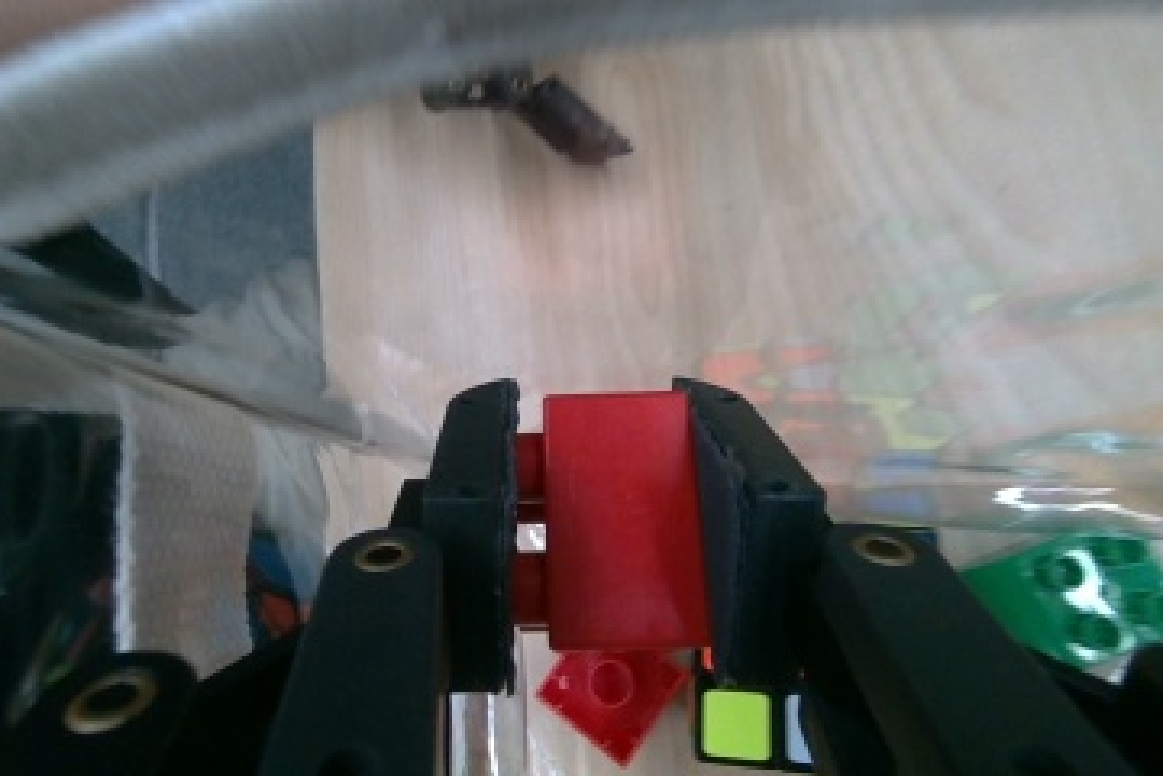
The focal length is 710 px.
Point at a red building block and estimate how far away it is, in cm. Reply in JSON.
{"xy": [628, 522], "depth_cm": 9.1}
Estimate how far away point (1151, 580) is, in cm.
18.1
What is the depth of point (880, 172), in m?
0.24
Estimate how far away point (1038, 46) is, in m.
0.24
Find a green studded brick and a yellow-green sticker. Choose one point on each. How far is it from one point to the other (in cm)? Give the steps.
Green studded brick: at (1096, 596), depth ≈ 18.2 cm
Yellow-green sticker: at (738, 722), depth ≈ 15.9 cm
Difference in the image plane ≈ 10.3 cm
Depth difference = 18.2 - 15.9 = 2.3 cm
Distance = √(difference in the image plane² + depth difference²) = √(10.3² + 2.3²) = 10.6 cm
